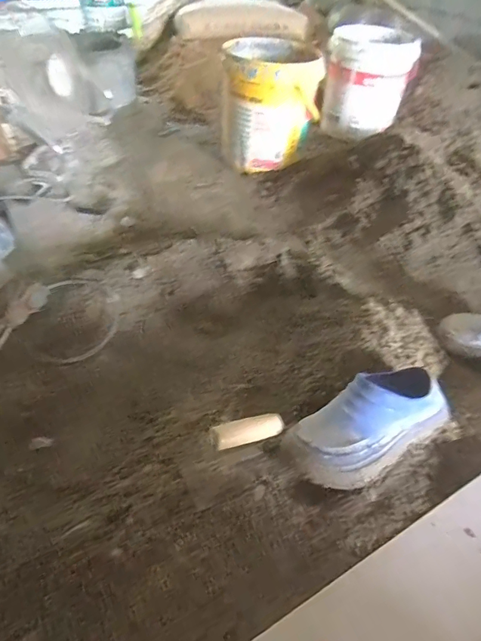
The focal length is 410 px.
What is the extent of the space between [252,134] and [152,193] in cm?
36.9

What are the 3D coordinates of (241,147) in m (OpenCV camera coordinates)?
(0.005, -0.568, 1.354)

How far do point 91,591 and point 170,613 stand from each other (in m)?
0.09

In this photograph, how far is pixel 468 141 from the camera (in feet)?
4.25

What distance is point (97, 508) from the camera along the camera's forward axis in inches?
21.29

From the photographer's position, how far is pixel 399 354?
71.4 cm

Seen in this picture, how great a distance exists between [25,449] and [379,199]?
96.9cm

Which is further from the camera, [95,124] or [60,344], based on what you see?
[95,124]

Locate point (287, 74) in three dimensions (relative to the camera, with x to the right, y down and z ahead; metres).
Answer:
(0.136, -0.705, 1.180)

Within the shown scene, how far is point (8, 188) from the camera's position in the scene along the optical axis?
1261 mm

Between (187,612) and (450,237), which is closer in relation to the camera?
(187,612)

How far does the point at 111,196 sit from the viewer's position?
51.24 inches

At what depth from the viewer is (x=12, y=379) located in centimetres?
75.0

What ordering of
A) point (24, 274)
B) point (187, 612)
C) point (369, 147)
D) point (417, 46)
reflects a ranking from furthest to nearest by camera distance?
point (417, 46) > point (369, 147) > point (24, 274) > point (187, 612)

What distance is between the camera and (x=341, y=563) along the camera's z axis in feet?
1.69

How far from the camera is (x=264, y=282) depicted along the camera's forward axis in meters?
0.94

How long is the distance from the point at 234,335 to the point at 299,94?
2.682 ft

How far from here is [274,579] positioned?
497 mm

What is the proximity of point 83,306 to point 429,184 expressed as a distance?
2.798ft

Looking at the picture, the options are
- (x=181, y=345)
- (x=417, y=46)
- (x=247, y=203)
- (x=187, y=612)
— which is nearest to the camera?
(x=187, y=612)

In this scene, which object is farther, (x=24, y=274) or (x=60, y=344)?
(x=24, y=274)

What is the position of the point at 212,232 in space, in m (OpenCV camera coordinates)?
(-0.086, -0.266, 1.246)

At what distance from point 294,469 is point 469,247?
75.5 cm
